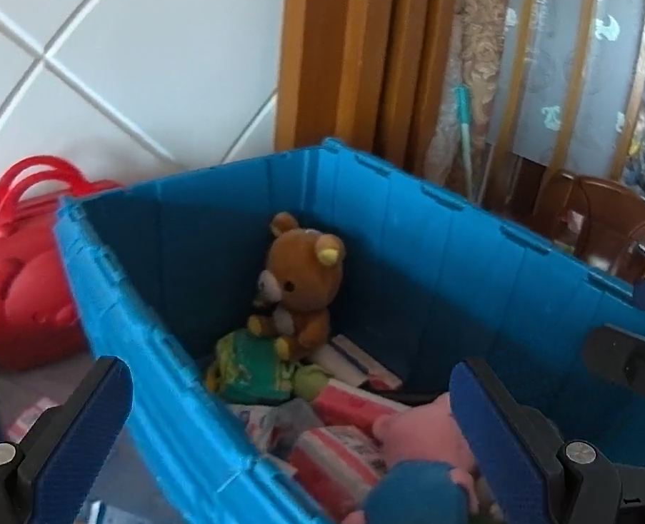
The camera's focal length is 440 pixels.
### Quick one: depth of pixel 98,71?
587 millimetres.

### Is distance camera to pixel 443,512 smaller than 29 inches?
Yes.

